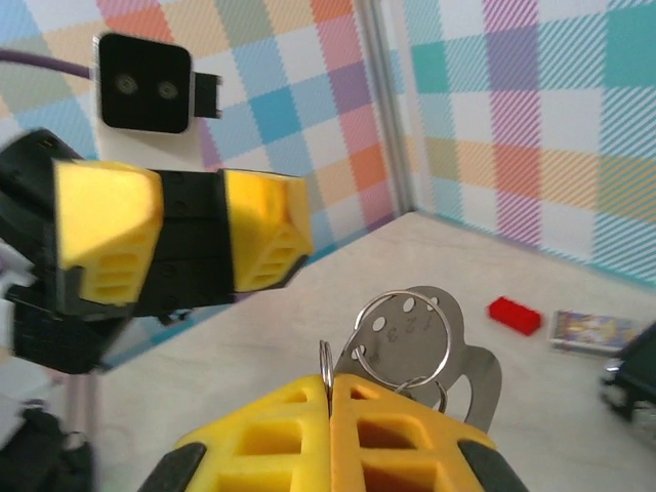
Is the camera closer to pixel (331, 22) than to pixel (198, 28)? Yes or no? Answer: no
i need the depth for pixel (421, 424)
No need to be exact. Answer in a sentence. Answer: Pixel (421, 424) lies at roughly 68 millimeters from the camera.
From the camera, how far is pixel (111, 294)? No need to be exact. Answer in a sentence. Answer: From where the picture was taken, pixel (111, 294) is about 145 millimeters away.
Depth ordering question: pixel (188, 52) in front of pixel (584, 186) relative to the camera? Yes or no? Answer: yes
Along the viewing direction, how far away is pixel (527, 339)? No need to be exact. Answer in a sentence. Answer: From the lens, pixel (527, 339) is about 515 millimeters away.
